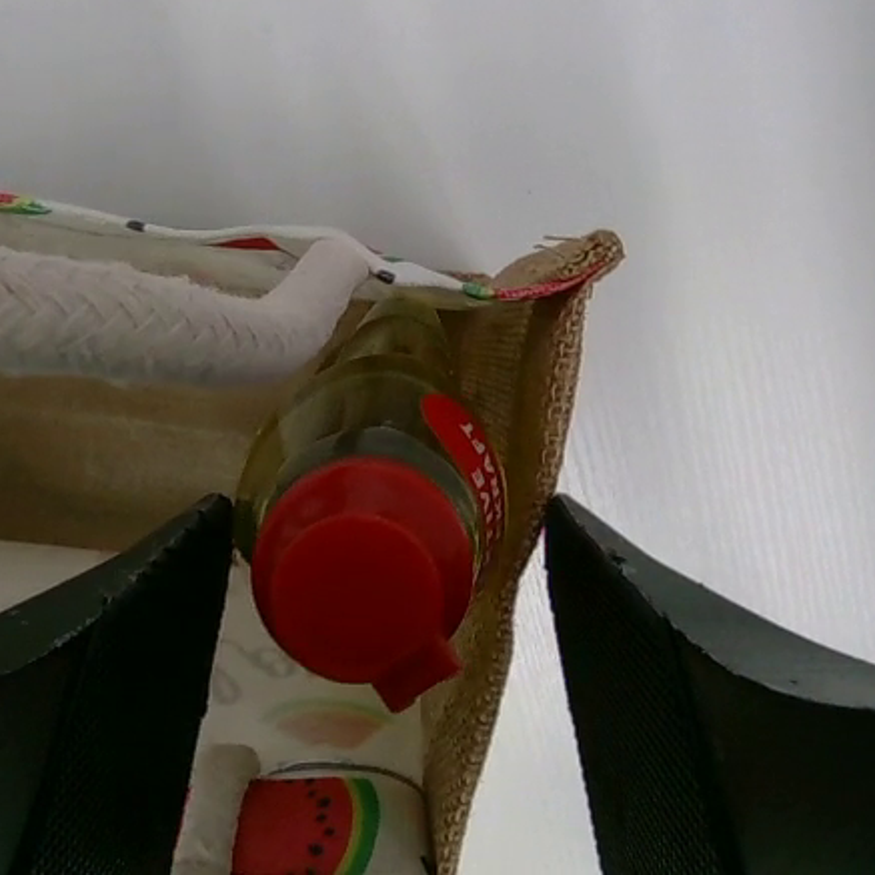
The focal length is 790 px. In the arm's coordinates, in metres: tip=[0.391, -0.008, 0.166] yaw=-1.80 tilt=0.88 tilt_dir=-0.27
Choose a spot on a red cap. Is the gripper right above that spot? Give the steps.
Red cap: at (361, 553)
Spot straight below the gripper: (384, 507)
Error right in the image ≈ -0.004 m
Error up in the image ≈ 0.001 m
Image right, in the arm's axes = (cos(yaw), sin(yaw)) = (cos(-1.80), sin(-1.80)) = (-0.227, -0.974)
Image up, in the arm's axes = (-sin(yaw), cos(yaw)) = (0.974, -0.227)
Move = error right × image right + error up × image up = -0.004 × (-0.227, -0.974) + 0.001 × (0.974, -0.227) = (0.002, 0.004) m
Goal = tip + move = (0.391, -0.008) + (0.002, 0.004) = (0.393, -0.004) m
Distance to move = √(0.002² + 0.004²) = 0.004 m
Lined up (within 0.02 m)? 0.004 < 0.02, so yes
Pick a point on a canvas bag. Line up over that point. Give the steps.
Canvas bag: at (81, 463)
Spot straight below the gripper: (384, 507)
Error right in the image ≈ -0.105 m
Error up in the image ≈ -0.003 m
Image right, in the arm's axes = (cos(yaw), sin(yaw)) = (cos(-1.80), sin(-1.80)) = (-0.227, -0.974)
Image up, in the arm's axes = (-sin(yaw), cos(yaw)) = (0.974, -0.227)
Move = error right × image right + error up × image up = -0.105 × (-0.227, -0.974) + (-0.003) × (0.974, -0.227) = (0.021, 0.103) m
Goal = tip + move = (0.391, -0.008) + (0.021, 0.103) = (0.412, 0.095) m
Distance to move = √(0.021² + 0.103²) = 0.105 m
Lined up to begin with (within 0.02 m)? 0.105 ≥ 0.02, so no
